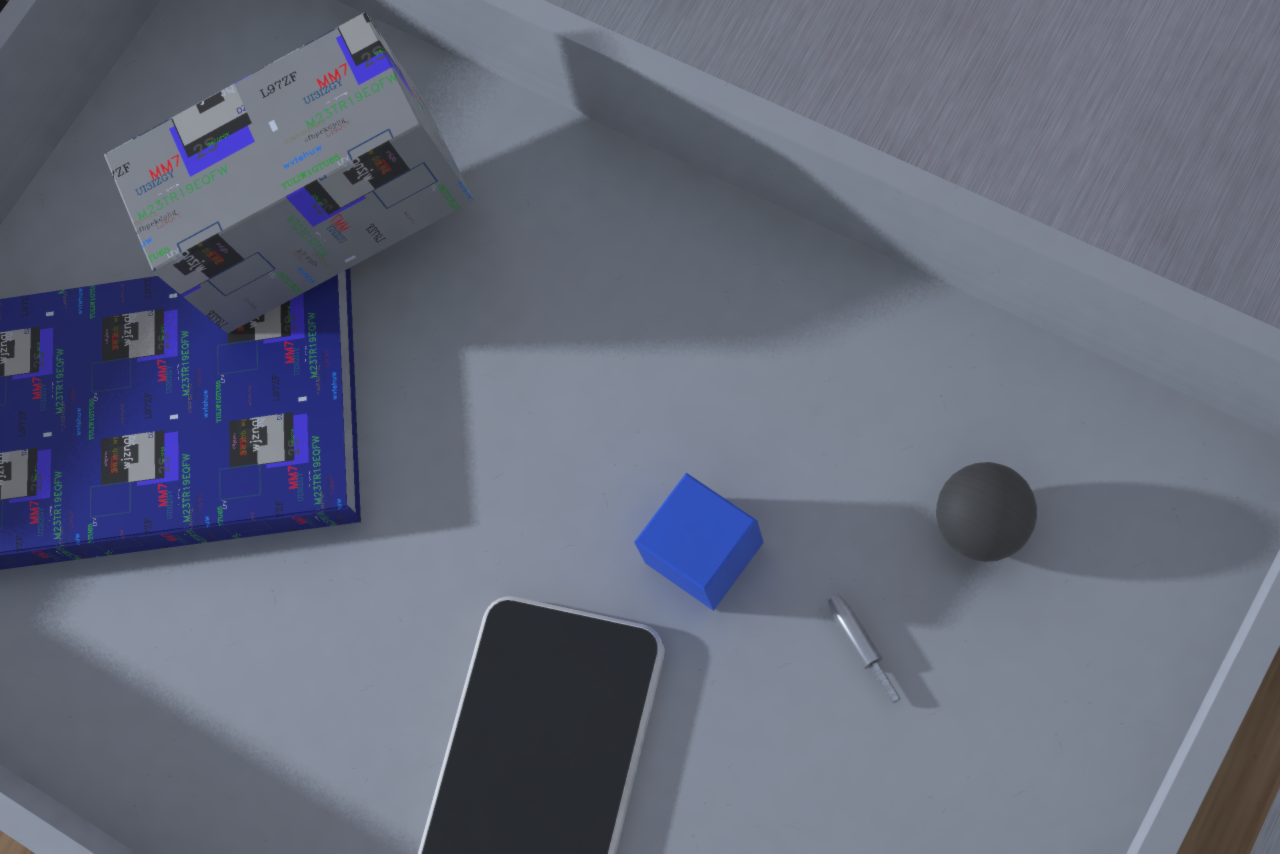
How far from the camera would you say the box near [288, 176] is? I need it in mm.
739
Could you estimate how far the block near [699, 541] is from the camera? I need it in mm.
734
Let me check the distance from the box near [288, 176] to the block near [699, 541]. I need it in mm.
220
Depth reading at the point at [784, 309]? I need it in mm.
800
Verify: the point at [634, 628] has smaller depth from the camera than the point at [1275, 815]. Write 1 for yes and 0 for no.
1
Estimate the distance that separates the ball near [986, 511] and the point at [1169, 728]. I need it in mm.
111
What distance is the ball near [986, 511] from the camera at? I need it in mm.
718
